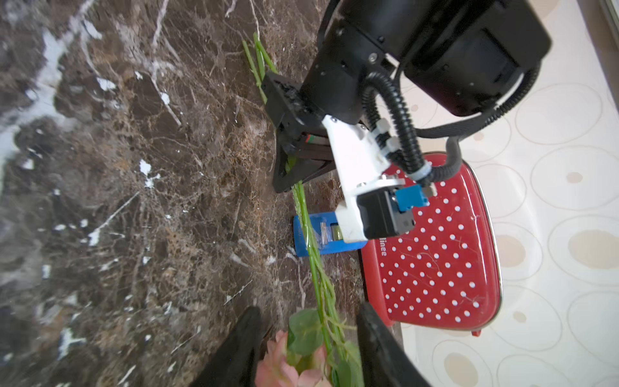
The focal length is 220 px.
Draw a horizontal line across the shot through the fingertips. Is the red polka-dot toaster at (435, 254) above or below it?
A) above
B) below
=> A
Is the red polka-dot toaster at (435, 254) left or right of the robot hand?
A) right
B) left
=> A
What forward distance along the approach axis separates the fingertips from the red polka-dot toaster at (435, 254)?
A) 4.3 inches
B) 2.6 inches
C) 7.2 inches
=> C
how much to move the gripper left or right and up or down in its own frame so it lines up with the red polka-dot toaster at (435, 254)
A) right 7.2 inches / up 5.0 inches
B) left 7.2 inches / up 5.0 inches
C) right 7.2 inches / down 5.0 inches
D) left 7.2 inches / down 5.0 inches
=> C
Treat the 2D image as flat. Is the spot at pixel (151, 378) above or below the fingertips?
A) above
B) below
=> B
